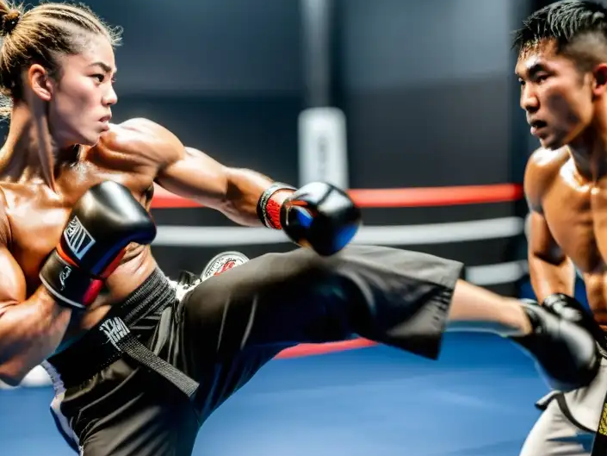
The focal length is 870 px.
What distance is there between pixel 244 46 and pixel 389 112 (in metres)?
1.33

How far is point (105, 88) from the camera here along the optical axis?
6.00 ft

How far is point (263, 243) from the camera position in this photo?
7.35 metres

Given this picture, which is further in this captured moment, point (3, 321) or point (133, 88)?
point (133, 88)

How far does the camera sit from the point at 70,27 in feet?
5.96

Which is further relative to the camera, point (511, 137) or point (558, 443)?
point (511, 137)

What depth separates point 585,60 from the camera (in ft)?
6.26

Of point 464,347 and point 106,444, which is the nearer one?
point 106,444

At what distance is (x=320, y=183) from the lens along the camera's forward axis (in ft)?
5.77

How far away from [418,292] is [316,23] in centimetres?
600

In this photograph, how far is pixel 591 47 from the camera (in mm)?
1922

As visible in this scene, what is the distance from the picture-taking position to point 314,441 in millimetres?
3795

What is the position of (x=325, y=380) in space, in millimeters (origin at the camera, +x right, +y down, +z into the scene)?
(125, 887, 5086)

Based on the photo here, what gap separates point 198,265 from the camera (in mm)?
6699

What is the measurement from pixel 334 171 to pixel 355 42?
1591 millimetres

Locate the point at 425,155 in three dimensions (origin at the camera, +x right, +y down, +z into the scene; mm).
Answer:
(1006, -596, 7238)

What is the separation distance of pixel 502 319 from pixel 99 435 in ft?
2.75

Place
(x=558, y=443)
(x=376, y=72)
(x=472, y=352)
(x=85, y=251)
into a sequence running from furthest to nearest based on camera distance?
(x=376, y=72) > (x=472, y=352) > (x=558, y=443) > (x=85, y=251)

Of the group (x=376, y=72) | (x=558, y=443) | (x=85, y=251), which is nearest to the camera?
(x=85, y=251)

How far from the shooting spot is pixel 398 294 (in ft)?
5.22

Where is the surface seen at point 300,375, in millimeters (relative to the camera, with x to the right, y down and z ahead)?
(-16, 886, 5252)

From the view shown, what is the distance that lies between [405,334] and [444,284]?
116 mm

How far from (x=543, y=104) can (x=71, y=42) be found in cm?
101
